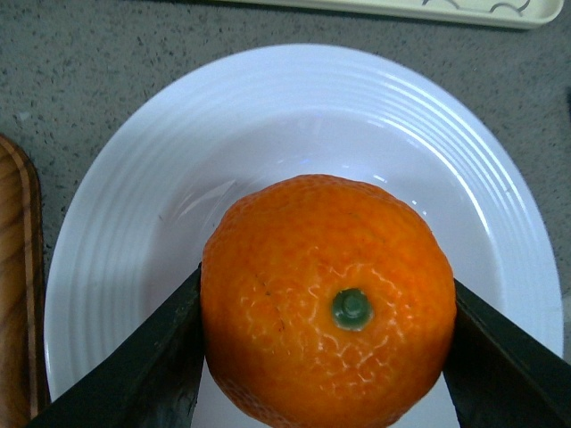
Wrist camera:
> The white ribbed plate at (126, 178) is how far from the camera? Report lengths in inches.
5.0 in
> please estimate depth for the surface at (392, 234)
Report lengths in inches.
3.1 in
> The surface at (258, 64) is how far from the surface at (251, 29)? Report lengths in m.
0.059 m
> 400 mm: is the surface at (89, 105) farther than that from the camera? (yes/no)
no
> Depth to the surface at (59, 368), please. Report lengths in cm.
11.0 cm
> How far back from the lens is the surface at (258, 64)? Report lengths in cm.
15.3 cm
